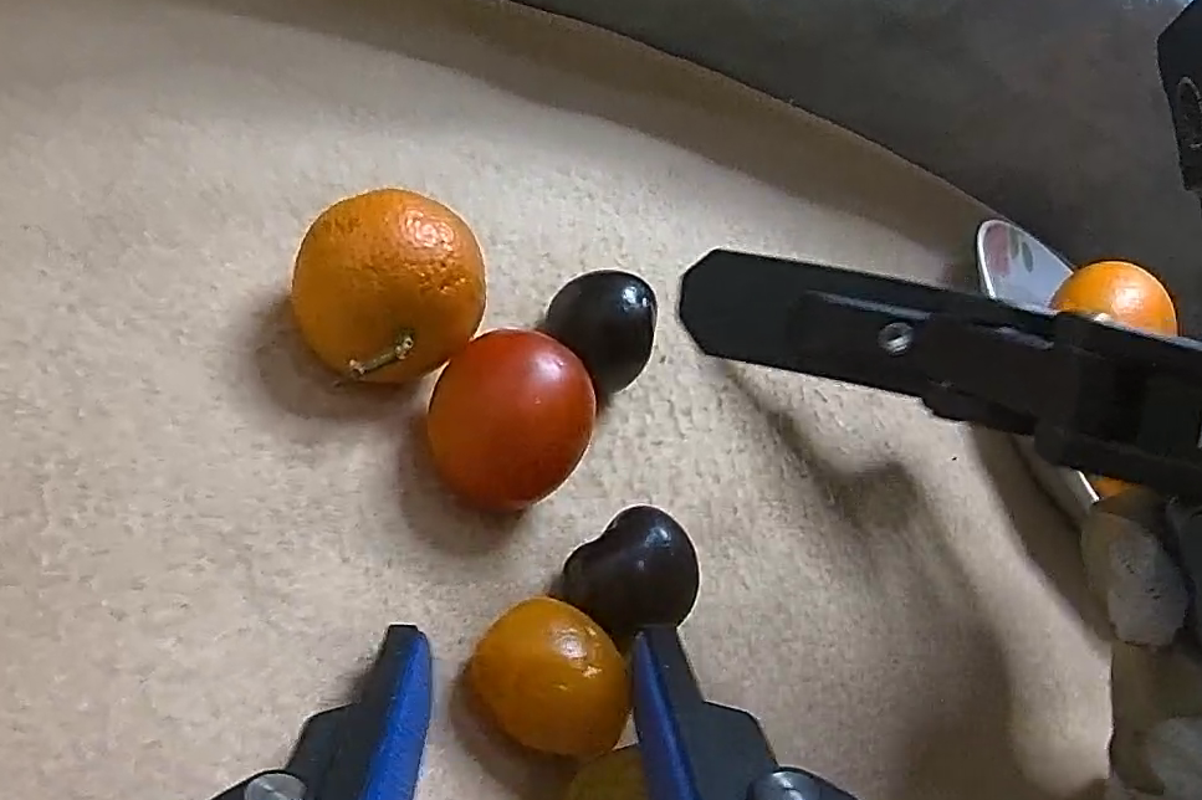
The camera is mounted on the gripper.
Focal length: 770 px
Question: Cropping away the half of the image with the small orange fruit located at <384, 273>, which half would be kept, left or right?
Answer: right

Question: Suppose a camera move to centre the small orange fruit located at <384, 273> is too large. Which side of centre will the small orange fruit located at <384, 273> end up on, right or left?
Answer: right

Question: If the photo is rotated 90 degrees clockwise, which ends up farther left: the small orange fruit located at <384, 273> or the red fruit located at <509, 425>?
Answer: the red fruit

